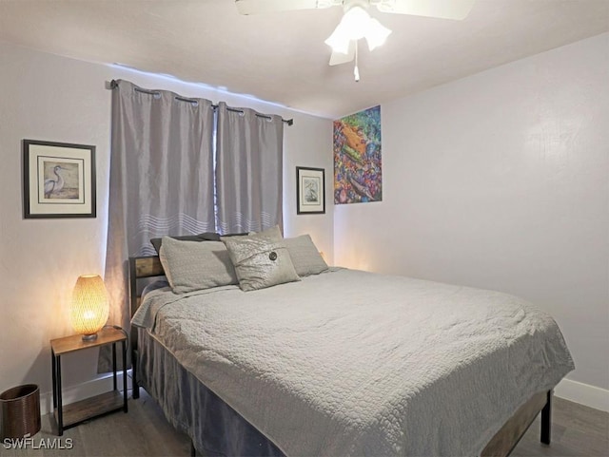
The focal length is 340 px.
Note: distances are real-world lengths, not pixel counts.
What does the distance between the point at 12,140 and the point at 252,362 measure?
2.16 metres

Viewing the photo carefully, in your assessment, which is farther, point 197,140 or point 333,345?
point 197,140

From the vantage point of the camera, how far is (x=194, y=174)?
115 inches

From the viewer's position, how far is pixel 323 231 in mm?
4027

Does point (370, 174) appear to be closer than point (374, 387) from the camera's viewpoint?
No

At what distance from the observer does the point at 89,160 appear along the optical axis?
2455 millimetres

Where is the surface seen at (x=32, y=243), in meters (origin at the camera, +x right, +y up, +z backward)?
(-1.78, -0.10, -2.25)

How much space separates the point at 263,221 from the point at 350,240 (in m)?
1.12

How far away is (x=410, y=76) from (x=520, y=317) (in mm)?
2024

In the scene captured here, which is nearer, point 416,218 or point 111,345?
point 111,345

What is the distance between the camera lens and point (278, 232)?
9.27 ft

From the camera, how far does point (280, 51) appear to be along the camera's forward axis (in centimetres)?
232

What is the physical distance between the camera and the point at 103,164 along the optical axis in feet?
8.28

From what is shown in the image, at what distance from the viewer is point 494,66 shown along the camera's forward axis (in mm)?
2662

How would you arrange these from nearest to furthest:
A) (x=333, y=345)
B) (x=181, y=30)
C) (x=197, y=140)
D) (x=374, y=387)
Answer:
(x=374, y=387) → (x=333, y=345) → (x=181, y=30) → (x=197, y=140)

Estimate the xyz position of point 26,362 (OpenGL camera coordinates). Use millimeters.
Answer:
(-1809, -872, -2240)

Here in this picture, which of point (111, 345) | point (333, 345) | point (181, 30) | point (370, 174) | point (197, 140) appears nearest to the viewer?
point (333, 345)

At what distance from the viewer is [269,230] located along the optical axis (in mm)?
2805

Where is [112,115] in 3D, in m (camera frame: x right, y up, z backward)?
(-1.42, 0.84, -2.54)

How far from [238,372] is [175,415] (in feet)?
3.02

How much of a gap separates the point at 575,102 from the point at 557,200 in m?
0.67

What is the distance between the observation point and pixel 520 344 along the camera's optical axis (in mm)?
1485

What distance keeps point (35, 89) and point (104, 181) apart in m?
0.69
